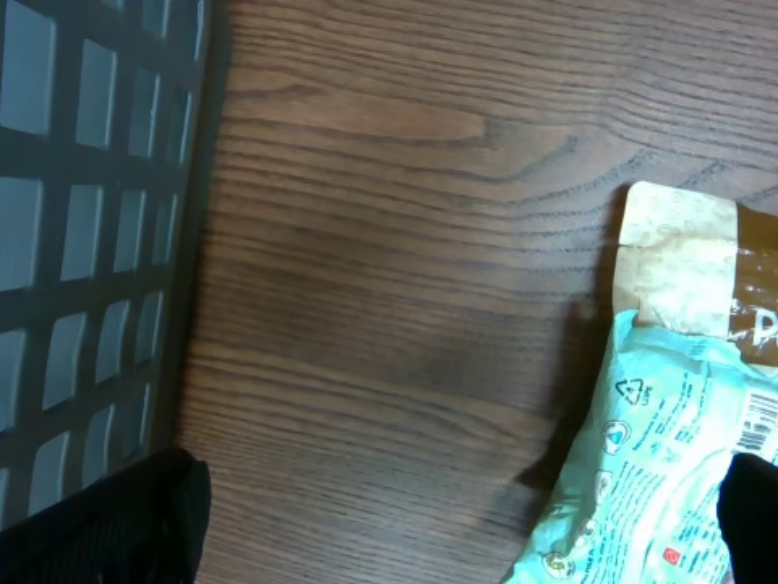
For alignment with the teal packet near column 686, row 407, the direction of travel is right.
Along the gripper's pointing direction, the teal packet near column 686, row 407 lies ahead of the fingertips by 74 mm.
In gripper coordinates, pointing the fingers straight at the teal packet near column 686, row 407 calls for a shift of 81 mm to the right and 42 mm down.
